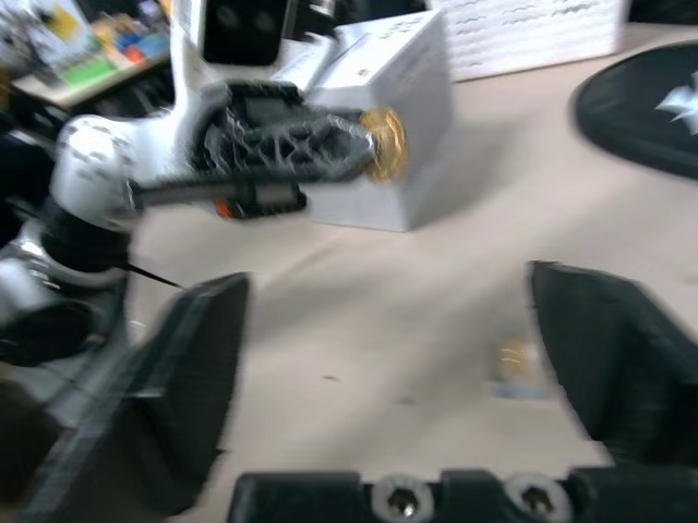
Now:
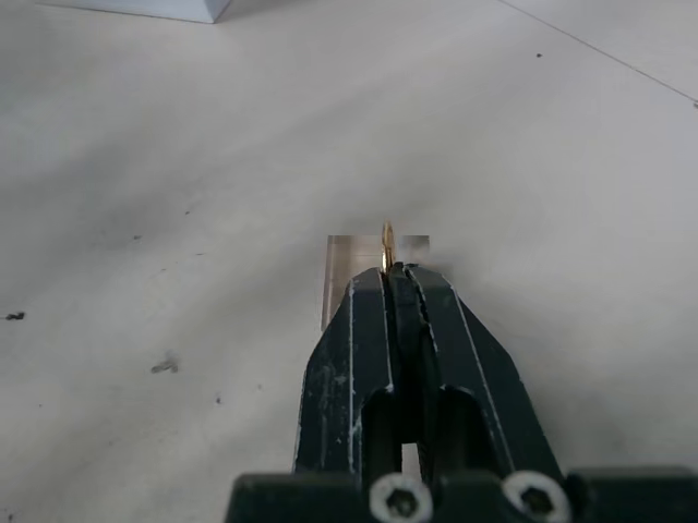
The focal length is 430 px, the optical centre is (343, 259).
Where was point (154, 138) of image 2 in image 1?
[382, 296]
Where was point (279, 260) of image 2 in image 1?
[455, 353]
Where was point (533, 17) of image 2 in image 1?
[582, 226]
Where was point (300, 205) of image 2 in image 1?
[462, 328]
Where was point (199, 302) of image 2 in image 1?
[418, 372]
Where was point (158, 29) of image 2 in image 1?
[374, 238]
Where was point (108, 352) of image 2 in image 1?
[379, 392]
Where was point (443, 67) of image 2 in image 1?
[531, 256]
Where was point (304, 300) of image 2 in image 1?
[469, 370]
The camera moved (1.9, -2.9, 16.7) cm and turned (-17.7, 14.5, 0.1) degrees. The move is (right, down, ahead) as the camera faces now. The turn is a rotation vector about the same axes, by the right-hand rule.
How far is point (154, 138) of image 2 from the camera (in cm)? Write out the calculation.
In image 1: (382, 296)
Lens distortion: small
Corrected for the turn = (382, 296) rotated by (17.7, -14.5, -0.1) degrees = (271, 160)
Disparity in x = 271 − 154 = 117 px
Pixels from centre = 271 − 343 = -72 px
Depth = (focal length × move right − pixels from centre × move ahead) / disparity = (430 × 1.9 − (-72) × 16.7) / 117 = (817 − (-1202.4)) / 117 = 2019.4 / 117 = 17.3 cm
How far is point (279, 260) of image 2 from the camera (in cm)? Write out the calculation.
In image 1: (455, 353)
Lens distortion: small
Corrected for the turn = (455, 353) rotated by (17.7, -14.5, -0.1) degrees = (342, 217)
Disparity in x = 342 − 279 = 63 px
Pixels from centre = 342 − 343 = -1 px
Depth = (focal length × move right − pixels from centre × move ahead) / disparity = (430 × 1.9 − (-1) × 16.7) / 63 = (817 − (-16.7)) / 63 = 833.7 / 63 = 13.2 cm
